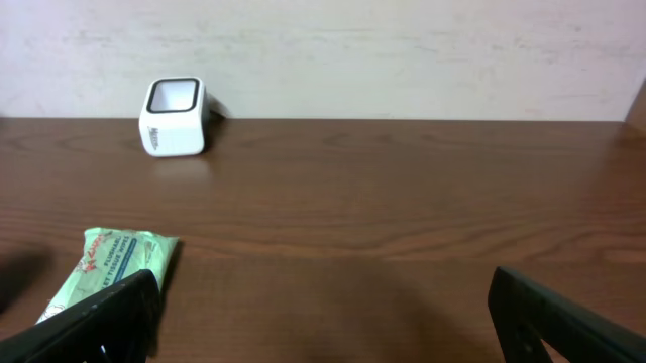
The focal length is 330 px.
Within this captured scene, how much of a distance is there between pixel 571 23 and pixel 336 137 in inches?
15.79

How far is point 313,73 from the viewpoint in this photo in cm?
55.3

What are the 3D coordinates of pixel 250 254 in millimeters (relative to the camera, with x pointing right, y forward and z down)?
(-69, 325, 74)

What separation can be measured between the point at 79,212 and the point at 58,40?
13.73 inches

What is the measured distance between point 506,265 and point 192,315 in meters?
0.286

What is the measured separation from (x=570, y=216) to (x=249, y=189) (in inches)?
14.85

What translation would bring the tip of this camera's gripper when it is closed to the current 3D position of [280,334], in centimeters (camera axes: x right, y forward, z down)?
(-3.1, 16.0, 8.6)

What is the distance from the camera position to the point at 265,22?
51.2 cm

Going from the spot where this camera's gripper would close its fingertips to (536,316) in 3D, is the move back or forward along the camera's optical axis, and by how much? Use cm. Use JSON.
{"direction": "back", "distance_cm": 2.3}

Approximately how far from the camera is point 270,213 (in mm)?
378

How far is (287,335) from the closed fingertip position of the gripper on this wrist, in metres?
0.182

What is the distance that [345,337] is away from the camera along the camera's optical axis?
25.2cm

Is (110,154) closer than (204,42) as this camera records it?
Yes

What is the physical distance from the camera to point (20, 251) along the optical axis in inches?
13.08

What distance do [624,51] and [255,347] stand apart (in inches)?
26.90

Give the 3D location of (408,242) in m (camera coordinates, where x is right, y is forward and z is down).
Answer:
(0.091, 0.336, 0.064)

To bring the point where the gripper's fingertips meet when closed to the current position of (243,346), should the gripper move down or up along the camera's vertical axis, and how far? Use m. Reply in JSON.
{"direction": "down", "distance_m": 0.091}

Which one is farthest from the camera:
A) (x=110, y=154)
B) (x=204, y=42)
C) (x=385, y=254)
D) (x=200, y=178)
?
(x=204, y=42)

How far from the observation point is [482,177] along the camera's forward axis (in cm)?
43.2

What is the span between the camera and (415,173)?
443 mm

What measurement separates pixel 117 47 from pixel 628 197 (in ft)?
2.519

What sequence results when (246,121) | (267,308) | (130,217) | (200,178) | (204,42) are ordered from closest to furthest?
1. (267,308)
2. (130,217)
3. (200,178)
4. (204,42)
5. (246,121)

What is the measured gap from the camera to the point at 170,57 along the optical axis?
0.548 metres

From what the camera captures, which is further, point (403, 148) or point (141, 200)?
point (403, 148)

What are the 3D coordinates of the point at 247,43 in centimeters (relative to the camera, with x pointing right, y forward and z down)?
(-11.8, 53.1, -22.2)

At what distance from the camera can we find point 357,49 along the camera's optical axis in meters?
0.531

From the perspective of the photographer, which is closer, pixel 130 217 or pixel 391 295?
pixel 391 295
